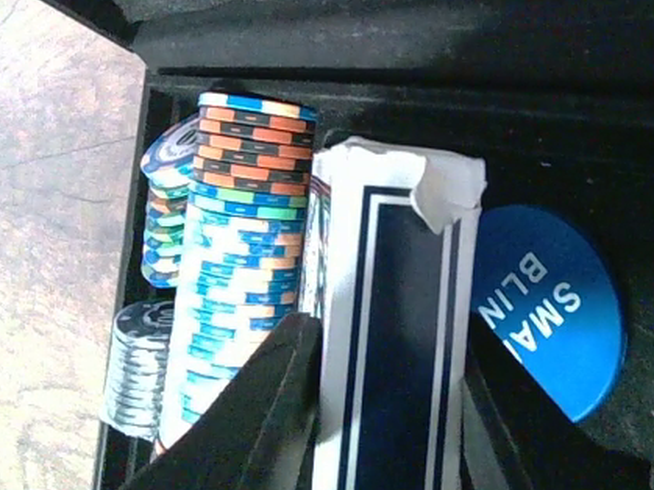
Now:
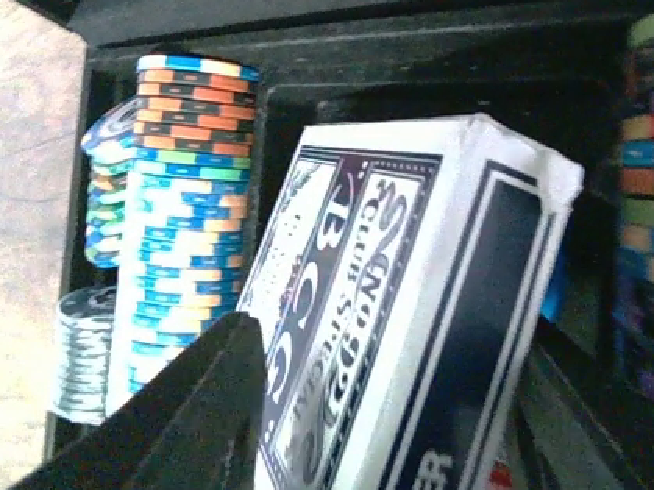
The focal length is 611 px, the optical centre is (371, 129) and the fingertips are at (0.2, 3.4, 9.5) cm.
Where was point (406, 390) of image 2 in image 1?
out of view
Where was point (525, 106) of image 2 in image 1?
[588, 173]
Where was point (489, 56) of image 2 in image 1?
[557, 134]
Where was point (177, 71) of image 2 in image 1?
[237, 110]
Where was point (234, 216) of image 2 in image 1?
[289, 254]
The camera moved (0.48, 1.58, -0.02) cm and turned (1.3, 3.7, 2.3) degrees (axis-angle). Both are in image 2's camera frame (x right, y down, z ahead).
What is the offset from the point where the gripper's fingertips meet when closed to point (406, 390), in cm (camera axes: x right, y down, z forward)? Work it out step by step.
Match in image 1: out of view, so can't triangulate
Depth ~ 7.6 cm
Right of the camera = (x - centre x) * depth / focal length = (406 - 371) * 7.6 / 611 = 0.4 cm
Down from the camera = (y - centre y) * depth / focal length = (390 - 129) * 7.6 / 611 = 3.2 cm
Offset = (right, down, depth) - fingertips = (0.4, 3.2, 7.6) - (0.2, 3.4, 9.5) = (0.2, -0.2, -1.9) cm
If I closed now, would that point be between the fingertips? yes
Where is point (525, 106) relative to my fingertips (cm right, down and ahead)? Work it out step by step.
Match in image 1: (588, 173)
Lens distortion: small
Without the rotation = (588, 173) rotated by (-1.3, -3.7, -2.3) degrees = (547, 178)
Parallax in y = 178 - 106 = 72 px
Pixels from centre = 178 - 129 = 49 px
Depth = (focal length * move down - pixels from centre * move ahead) / parallax = (611 * 1.58 - 49 * (-0.02)) / 72 = (965.38 - (-0.98)) / 72 = 966.36 / 72 = 13.4 cm
Right of the camera = (x - centre x) * depth / focal length = (525 - 371) * 13.4 / 611 = 3.4 cm
Down from the camera = (y - centre y) * depth / focal length = (106 - 129) * 13.4 / 611 = -0.5 cm
Offset = (right, down, depth) - fingertips = (3.4, -0.5, 13.4) - (0.2, 3.4, 9.5) = (3.2, -3.9, 3.9) cm
If I closed now, would that point be between the fingertips? no
